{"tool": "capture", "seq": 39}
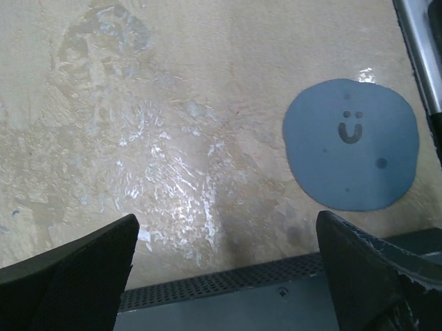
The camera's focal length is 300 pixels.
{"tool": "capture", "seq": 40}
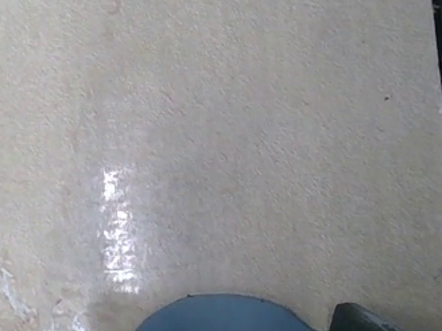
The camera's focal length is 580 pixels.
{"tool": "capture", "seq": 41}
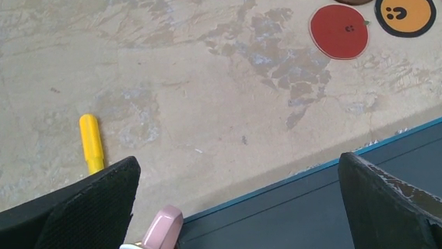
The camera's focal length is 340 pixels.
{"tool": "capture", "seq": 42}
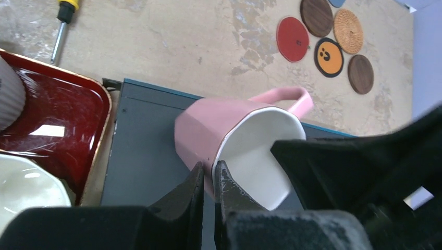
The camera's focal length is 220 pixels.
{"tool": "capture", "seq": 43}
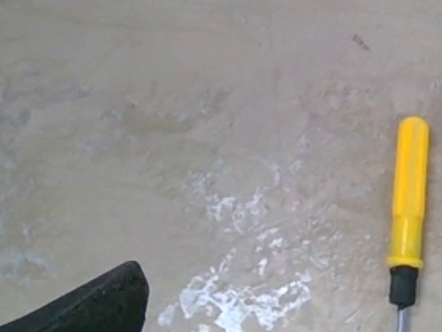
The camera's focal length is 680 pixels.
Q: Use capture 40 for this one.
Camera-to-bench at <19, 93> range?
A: 0.178 meters
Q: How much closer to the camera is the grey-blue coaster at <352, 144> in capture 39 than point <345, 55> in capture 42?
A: 0.305 meters
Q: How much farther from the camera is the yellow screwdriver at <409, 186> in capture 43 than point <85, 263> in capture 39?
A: 0.236 meters
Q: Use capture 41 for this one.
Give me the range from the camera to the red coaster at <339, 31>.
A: 0.425 meters
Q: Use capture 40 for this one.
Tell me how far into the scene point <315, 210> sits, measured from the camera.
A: 0.151 meters
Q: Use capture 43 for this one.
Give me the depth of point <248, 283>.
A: 0.359 meters
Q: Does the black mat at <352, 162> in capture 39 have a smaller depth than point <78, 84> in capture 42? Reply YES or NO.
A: YES
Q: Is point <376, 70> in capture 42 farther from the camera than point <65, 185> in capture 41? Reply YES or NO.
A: YES
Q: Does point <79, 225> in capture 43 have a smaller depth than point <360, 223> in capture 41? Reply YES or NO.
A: NO
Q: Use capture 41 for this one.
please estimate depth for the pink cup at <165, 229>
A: 0.270 meters
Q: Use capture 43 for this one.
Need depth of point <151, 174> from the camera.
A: 0.393 meters
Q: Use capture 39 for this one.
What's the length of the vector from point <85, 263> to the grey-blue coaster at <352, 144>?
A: 0.159 meters
